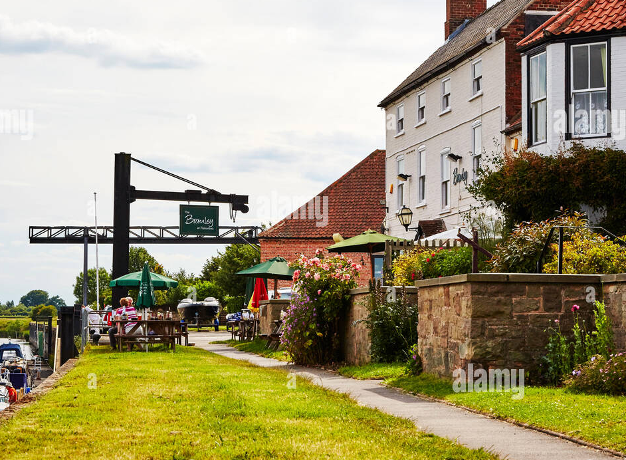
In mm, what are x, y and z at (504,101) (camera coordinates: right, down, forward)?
(5730, -3857, 27540)

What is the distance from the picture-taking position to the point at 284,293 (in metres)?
41.0

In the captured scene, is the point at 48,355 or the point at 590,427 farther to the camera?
the point at 48,355

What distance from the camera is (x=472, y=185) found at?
28.9 m

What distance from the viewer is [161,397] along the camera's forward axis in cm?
1125

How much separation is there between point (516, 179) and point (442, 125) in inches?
425

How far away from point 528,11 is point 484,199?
6996 millimetres

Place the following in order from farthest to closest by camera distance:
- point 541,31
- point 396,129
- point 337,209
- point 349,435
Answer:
1. point 337,209
2. point 396,129
3. point 541,31
4. point 349,435

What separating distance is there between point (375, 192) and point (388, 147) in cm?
914

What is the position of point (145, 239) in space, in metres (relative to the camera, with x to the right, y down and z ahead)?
(-13.06, 0.75, 70.97)

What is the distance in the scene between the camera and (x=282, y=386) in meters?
12.8

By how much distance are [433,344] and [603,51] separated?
1177 centimetres

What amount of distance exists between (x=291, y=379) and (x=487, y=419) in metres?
4.78

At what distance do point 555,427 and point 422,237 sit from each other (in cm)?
2293

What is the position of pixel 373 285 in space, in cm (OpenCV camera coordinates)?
(108, 100, 1646)

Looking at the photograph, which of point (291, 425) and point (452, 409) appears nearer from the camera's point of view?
point (291, 425)

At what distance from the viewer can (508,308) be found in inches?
471

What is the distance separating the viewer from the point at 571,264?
14136 millimetres

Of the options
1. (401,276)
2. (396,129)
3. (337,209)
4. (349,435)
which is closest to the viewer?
(349,435)

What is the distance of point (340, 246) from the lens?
2364 cm

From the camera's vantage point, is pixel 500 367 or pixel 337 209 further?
pixel 337 209

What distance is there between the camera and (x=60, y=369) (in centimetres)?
1941

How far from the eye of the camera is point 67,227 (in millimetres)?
69038
